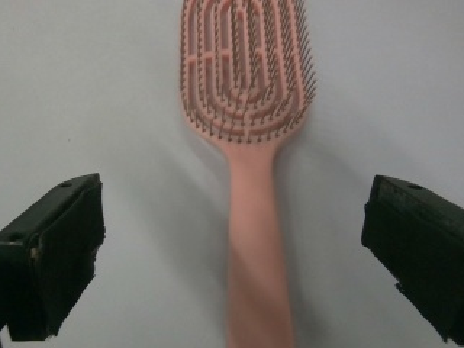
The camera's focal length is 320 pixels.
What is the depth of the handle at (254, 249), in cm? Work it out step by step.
True span ≈ 2.3 cm
Edge pixels: (229, 249), (282, 249)
Span in pixels = 282 − 229 = 53 px
Depth = focal length × true span ÷ span in pixels = 320 × 2.3 ÷ 53 = 13.9 cm
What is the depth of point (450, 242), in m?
0.065
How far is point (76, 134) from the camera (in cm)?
18.1
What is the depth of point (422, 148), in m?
0.166
